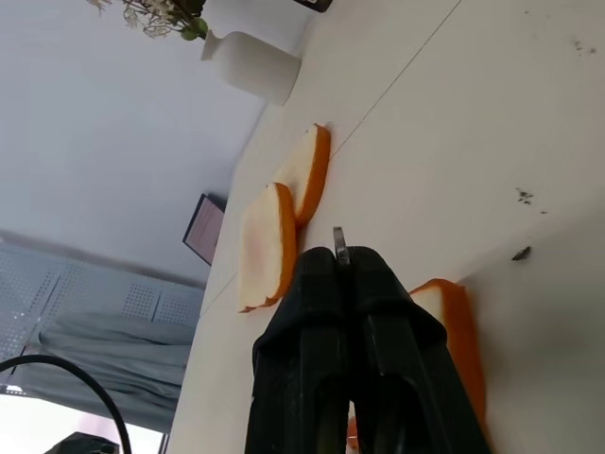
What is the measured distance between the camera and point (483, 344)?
4.43 inches

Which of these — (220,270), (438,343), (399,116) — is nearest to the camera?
(438,343)

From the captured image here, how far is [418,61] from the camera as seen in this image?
212 millimetres

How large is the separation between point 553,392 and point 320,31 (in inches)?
19.31

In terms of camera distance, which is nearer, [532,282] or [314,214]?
[532,282]

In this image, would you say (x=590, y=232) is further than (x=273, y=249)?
No

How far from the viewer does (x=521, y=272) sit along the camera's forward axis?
109 mm

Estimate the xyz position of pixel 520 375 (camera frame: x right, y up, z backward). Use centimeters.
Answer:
(6.0, -4.0, -9.9)

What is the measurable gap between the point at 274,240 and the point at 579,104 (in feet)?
0.72

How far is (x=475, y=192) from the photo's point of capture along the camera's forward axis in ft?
0.45

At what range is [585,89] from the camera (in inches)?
4.28

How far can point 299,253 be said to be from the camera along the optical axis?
0.29 meters

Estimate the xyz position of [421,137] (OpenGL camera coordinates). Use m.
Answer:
(0.061, 0.045, -0.185)

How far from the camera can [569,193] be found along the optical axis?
0.338ft

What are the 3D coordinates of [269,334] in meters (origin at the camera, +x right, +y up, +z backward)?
(-0.005, -0.019, -0.066)

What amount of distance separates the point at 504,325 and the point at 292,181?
0.788ft

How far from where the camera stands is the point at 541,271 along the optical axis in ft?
0.34

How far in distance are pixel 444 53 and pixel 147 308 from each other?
1508 mm

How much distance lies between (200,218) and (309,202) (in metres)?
0.87

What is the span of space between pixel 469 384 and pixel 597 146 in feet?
0.24

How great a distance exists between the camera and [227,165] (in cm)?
91.7

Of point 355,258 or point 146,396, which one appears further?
point 146,396

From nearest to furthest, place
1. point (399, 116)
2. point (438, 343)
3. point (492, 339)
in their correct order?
point (438, 343) → point (492, 339) → point (399, 116)
